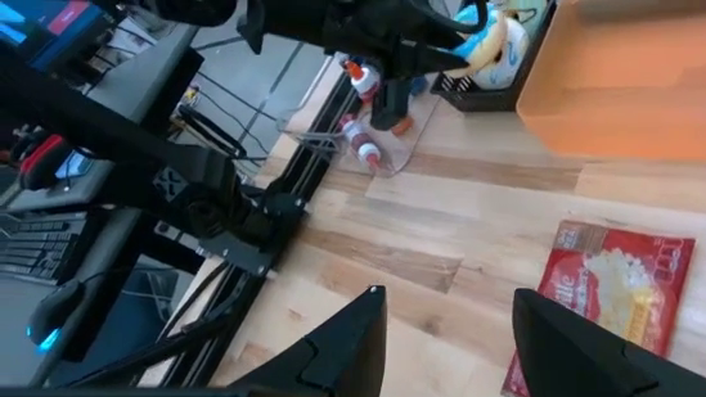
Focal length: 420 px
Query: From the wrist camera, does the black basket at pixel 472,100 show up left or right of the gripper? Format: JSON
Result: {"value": "right"}
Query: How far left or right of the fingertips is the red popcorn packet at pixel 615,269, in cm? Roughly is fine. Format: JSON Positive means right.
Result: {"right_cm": 15}
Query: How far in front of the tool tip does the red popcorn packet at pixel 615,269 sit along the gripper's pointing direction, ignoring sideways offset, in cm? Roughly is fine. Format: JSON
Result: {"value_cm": 21}
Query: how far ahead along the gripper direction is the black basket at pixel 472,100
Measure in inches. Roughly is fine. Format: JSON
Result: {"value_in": 16}
